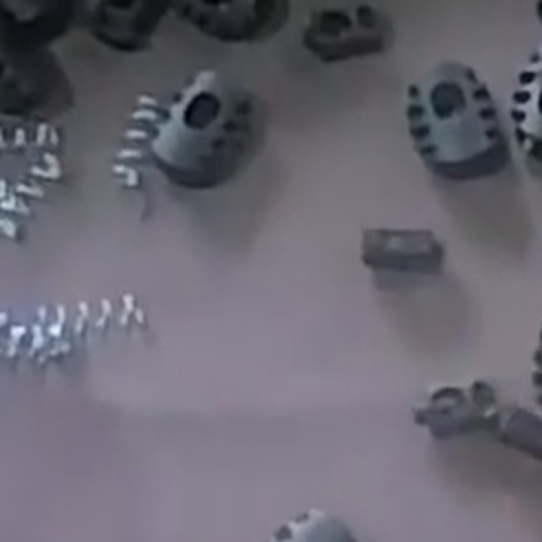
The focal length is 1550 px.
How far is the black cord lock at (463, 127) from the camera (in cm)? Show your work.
Opposite edges: (455, 62), (455, 178)
Real size ≈ 2.3 cm
Size in pixels = 178 − 62 = 116 px
Distance = focal length × real size / size in pixels = 1550 × 2.3 / 116 = 30.7 cm
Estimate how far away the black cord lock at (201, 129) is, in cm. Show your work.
Opposite edges: (232, 83), (174, 181)
Real size ≈ 2.3 cm
Size in pixels = √((232 − 174)² + (181 − 83)²) = 114 px
Distance = focal length × real size / size in pixels = 1550 × 2.3 / 114 = 31.3 cm
